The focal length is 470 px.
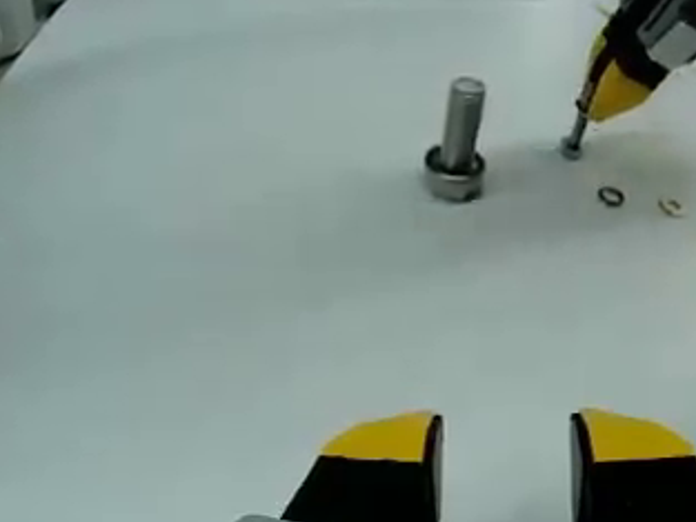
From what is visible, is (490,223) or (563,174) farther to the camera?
(563,174)

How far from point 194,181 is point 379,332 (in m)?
0.16

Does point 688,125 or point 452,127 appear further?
point 688,125

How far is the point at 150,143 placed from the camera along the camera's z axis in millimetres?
313

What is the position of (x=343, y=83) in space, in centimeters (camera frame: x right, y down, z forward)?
(-0.9, -14.1, 36.4)

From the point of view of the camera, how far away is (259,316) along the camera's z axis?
21.7 cm

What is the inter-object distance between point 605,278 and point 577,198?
0.07m

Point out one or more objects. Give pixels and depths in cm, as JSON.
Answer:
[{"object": "white table", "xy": [205, 178], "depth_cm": 28.5}, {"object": "steel threaded stud", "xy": [463, 129], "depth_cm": 23.7}]

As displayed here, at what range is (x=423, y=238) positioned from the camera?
0.25 metres

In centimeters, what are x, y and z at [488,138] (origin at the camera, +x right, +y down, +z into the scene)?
(9.5, -8.5, 30.8)

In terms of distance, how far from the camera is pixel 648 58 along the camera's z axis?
0.20 metres

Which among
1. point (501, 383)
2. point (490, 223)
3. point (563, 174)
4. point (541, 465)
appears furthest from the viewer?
point (563, 174)

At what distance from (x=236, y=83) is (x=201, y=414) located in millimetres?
278

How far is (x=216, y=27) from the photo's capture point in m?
0.46

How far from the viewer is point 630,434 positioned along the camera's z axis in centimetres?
8.4

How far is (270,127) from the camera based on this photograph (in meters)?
0.32

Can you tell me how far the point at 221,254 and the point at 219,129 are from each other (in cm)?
12.0

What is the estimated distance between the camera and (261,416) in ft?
0.60
